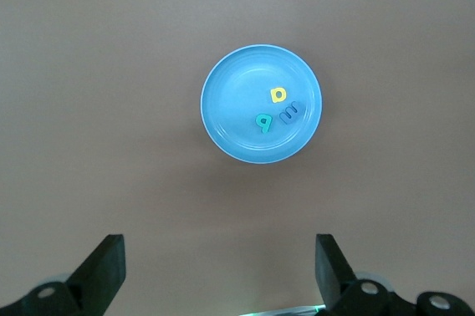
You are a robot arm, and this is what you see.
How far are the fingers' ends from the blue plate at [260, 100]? 39.1 cm
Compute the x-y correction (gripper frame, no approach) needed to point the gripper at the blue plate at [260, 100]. 4.1 cm right and 5.9 cm up
